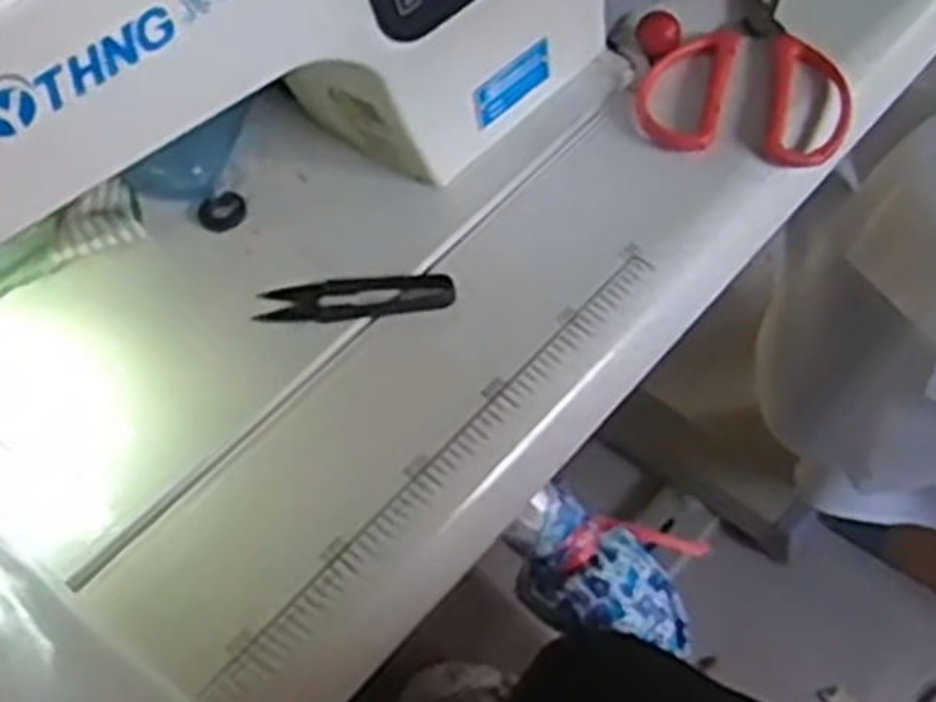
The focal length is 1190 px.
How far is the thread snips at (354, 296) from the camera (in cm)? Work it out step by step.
Endpoints: (254, 315), (456, 300)
Real span ~ 10.0 cm
Span in pixels = sqrt((456 - 254)**2 + (315 - 300)**2) = 203 px
Depth = focal length * real span / span in pixels = 1190 * 10.0 / 203 = 58.6 cm
